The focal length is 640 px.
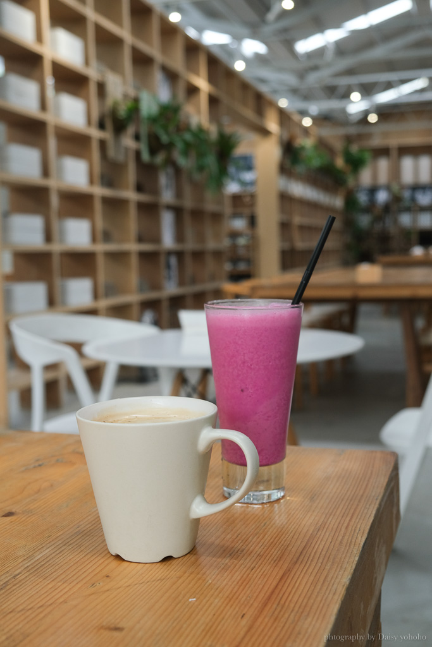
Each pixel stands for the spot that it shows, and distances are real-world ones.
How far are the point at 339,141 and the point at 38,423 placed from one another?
13.6 meters

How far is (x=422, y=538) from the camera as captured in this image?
6.28ft

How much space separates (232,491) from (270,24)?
784 centimetres

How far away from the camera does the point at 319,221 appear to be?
35.4 ft

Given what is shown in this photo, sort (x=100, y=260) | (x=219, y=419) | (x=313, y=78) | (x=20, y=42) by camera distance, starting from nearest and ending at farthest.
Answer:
(x=219, y=419) → (x=20, y=42) → (x=100, y=260) → (x=313, y=78)

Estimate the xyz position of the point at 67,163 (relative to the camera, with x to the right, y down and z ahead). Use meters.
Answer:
(-0.87, -0.94, 3.78)

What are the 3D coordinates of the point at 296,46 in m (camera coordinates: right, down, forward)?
(1.12, -3.84, 8.88)

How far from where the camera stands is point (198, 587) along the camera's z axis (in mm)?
381

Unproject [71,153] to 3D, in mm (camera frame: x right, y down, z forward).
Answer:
(-925, -1084, 4094)

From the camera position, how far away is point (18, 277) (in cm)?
375

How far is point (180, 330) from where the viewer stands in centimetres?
211

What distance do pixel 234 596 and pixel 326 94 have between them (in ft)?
42.3

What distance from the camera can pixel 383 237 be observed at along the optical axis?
12898mm

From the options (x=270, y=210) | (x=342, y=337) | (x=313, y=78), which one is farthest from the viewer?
(x=313, y=78)

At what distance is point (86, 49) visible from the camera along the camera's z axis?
13.1 feet

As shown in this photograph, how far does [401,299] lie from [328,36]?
7065mm

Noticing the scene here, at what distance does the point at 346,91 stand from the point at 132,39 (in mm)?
9056

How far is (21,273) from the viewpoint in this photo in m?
3.75

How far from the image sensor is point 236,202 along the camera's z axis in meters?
9.03

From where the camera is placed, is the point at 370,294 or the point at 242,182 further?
the point at 242,182

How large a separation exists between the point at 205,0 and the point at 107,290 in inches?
171

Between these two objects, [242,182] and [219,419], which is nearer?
[219,419]

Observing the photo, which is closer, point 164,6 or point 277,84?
point 164,6
